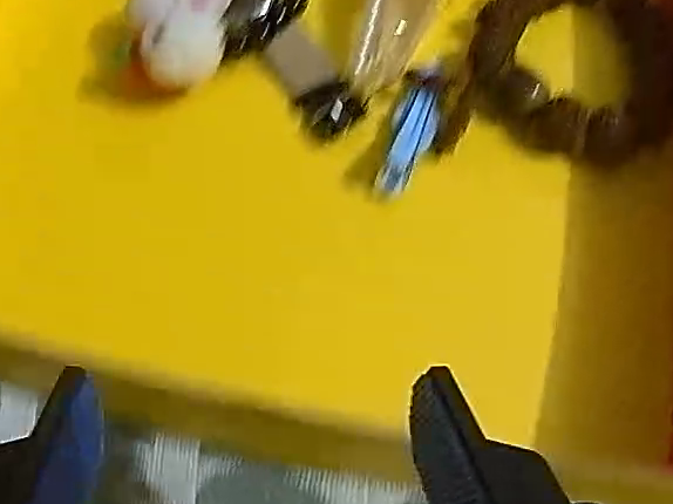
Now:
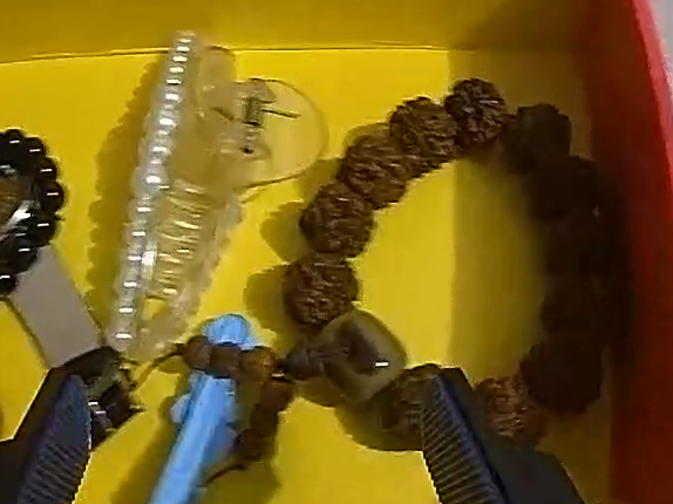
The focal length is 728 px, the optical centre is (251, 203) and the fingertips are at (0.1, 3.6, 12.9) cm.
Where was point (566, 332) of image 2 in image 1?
[647, 100]
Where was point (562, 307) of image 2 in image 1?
[643, 87]
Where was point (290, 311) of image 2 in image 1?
[470, 65]
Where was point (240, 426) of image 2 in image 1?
[439, 129]
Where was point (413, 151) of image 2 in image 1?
out of view
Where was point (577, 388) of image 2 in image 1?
[654, 132]
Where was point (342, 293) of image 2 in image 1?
[504, 58]
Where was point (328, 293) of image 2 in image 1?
[495, 58]
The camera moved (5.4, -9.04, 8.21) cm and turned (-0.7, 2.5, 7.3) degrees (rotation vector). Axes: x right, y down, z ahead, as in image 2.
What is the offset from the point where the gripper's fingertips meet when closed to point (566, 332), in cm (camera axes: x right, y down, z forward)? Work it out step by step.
Match in image 1: (647, 100)
Lens distortion: too large to triangulate
Depth by eye ~ 15.7 cm
Right of the camera ~ 7.4 cm
Down from the camera ~ 3.0 cm
Offset = (right, down, depth) - fingertips = (7.4, 3.0, 15.7) - (0.1, 3.6, 12.9) = (7.3, -0.6, 2.8) cm
Between the fingers? no
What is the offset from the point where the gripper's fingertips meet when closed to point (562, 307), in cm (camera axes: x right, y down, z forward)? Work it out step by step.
Match in image 1: (643, 87)
Lens distortion: too large to triangulate
Depth by eye ~ 16.0 cm
Right of the camera ~ 7.4 cm
Down from the camera ~ 2.5 cm
Offset = (right, down, depth) - fingertips = (7.4, 2.5, 16.0) - (0.1, 3.6, 12.9) = (7.3, -1.1, 3.1) cm
Between the fingers? no
